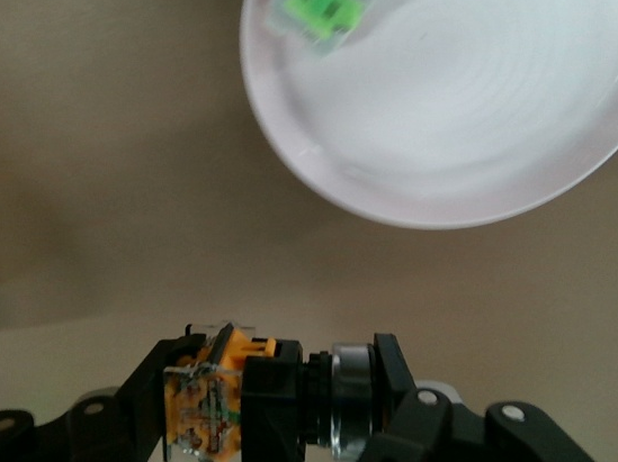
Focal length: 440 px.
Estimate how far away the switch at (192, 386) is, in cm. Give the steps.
Real size ≈ 2.4 cm
Edge pixels: (164, 379), (240, 400)
Apparent size = √((240 − 164)² + (400 − 379)²) = 79 px
Depth = focal length × real size / apparent size = 440 × 2.4 / 79 = 13.4 cm
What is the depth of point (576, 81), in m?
0.202
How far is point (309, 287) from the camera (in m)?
0.323
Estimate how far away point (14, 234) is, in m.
0.355
